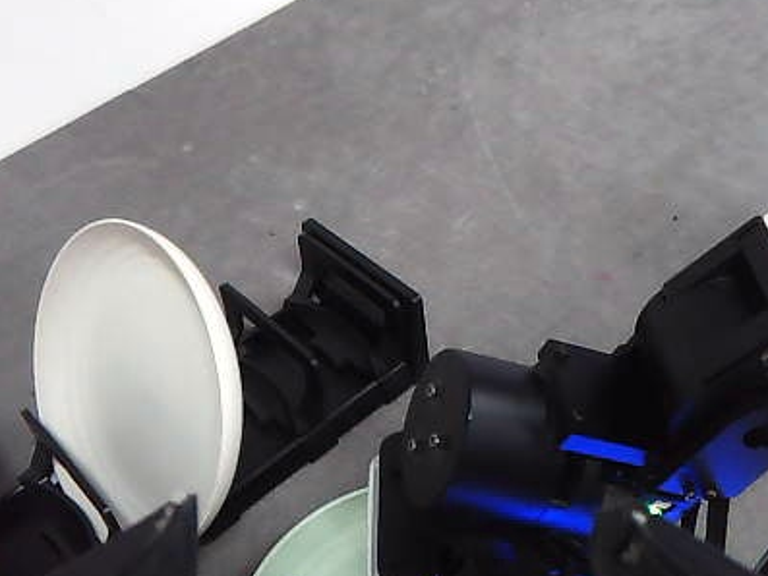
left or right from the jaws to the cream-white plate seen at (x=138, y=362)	left
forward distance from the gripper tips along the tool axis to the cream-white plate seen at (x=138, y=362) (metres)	0.385
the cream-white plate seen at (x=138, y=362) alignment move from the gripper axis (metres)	0.160 left; 0.127 down
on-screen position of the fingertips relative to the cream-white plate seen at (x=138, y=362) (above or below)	below
